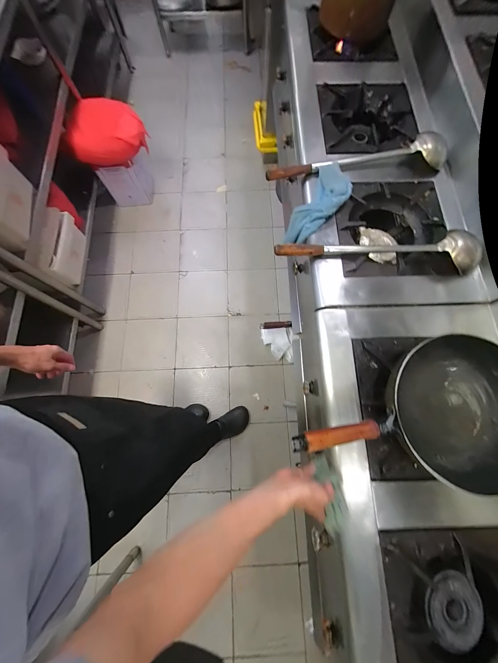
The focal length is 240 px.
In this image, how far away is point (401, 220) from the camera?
718 mm

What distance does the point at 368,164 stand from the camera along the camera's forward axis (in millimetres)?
702

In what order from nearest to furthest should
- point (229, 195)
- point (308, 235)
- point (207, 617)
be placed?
point (308, 235) < point (207, 617) < point (229, 195)

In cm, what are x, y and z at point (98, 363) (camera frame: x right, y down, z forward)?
(-84.2, 17.9, 134.3)

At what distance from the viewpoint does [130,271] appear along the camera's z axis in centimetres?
150.2

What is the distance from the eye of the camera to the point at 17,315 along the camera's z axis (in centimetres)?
99.1

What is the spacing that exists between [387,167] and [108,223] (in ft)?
5.419

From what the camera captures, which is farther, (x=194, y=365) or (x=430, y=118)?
(x=194, y=365)

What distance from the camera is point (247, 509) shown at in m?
0.398

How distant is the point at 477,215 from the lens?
0.773 meters

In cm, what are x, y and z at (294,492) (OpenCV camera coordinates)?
(7.9, 28.1, 41.7)

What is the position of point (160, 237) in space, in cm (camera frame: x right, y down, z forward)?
(-57.7, -61.5, 156.1)

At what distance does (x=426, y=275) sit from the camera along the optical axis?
0.626 metres

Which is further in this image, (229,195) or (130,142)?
(229,195)

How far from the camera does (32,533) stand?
0.914 ft

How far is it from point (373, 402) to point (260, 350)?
2.754ft

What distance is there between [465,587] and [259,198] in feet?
6.095

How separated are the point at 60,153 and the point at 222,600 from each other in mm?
2337

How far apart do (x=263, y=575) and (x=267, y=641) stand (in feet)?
0.738

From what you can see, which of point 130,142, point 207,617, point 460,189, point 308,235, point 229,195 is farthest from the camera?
point 229,195

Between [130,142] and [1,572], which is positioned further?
[130,142]

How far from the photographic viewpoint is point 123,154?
1.272 meters

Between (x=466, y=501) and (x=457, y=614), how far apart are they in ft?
0.731
